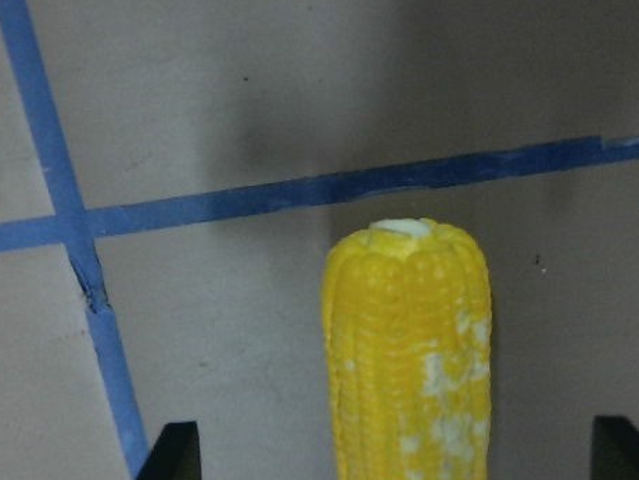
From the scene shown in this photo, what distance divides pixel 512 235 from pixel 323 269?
0.06 m

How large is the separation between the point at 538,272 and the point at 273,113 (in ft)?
0.32

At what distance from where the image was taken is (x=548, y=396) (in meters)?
0.22

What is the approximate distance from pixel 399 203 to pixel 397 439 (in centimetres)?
6.7

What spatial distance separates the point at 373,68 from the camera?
178 millimetres

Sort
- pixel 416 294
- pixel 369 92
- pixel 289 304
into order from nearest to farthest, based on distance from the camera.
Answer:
pixel 416 294
pixel 369 92
pixel 289 304

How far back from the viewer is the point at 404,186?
0.19 m

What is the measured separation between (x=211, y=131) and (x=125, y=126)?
0.080 feet

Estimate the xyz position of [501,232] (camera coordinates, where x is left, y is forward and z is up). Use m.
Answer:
(-0.056, 0.195, 0.002)

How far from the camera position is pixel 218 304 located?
0.671 ft

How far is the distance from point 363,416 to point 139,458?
0.10m

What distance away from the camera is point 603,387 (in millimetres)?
215

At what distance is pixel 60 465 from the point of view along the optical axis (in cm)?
22.7

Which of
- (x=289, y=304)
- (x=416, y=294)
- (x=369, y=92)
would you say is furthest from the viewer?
(x=289, y=304)

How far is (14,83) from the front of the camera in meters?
0.18

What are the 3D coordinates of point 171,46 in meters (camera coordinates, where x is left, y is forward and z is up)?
(0.041, 0.176, 0.054)

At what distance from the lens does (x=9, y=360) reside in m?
0.21

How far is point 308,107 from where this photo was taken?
18.2 centimetres

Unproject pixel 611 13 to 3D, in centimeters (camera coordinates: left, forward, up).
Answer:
(-8.1, 17.2, 6.3)

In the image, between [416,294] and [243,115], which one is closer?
[416,294]

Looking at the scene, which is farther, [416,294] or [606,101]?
[606,101]

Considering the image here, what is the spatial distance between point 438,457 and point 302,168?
8.8 centimetres

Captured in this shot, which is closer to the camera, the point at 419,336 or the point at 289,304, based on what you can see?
the point at 419,336
